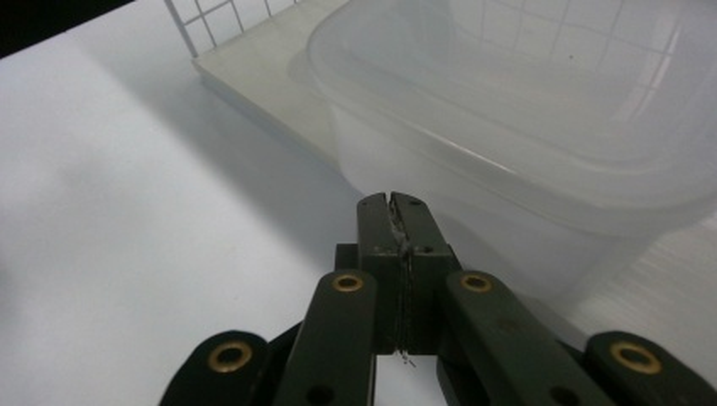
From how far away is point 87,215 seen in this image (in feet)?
0.65

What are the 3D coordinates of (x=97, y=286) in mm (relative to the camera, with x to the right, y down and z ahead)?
(-121, 39, 170)

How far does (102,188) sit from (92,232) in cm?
3.0

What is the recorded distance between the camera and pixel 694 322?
4.69 inches

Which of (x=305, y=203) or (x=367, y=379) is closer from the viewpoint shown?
(x=367, y=379)

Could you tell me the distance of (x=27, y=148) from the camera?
236 millimetres

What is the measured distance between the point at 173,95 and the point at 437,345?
250 mm

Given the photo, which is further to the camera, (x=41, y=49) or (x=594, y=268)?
(x=41, y=49)

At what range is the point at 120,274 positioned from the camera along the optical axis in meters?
0.17

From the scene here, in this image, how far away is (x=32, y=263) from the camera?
0.596 feet

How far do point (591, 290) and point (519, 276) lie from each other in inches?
1.07

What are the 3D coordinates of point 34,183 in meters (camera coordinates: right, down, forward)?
(-0.191, -0.011, 0.215)

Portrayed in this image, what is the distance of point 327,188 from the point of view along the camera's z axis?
18.9cm

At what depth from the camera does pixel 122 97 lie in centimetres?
25.9

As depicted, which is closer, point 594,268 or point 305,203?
point 594,268

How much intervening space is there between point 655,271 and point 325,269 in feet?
0.41

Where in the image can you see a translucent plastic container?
(523, 127)

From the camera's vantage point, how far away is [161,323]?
15.6 centimetres
